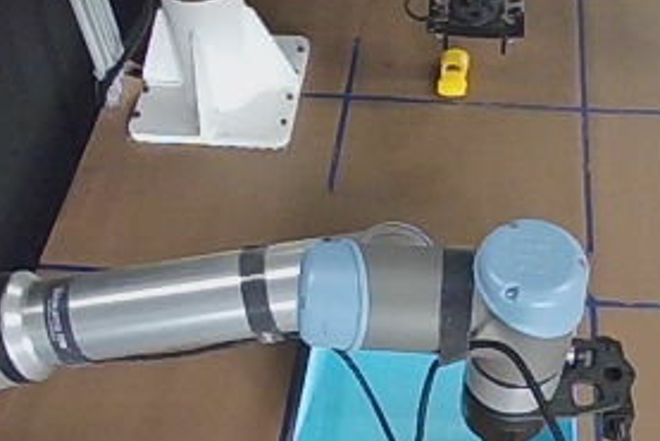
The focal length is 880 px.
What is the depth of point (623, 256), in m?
1.288
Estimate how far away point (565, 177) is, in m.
1.382
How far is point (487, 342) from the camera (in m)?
0.590
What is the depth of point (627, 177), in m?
1.382
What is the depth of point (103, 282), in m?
0.723
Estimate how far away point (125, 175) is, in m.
1.378
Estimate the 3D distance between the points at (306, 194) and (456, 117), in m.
0.290
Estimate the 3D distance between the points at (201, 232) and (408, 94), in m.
0.431
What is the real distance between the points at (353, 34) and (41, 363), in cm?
102.0
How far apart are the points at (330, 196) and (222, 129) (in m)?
0.221
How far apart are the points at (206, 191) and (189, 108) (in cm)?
17.2
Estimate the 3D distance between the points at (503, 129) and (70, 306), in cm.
89.0
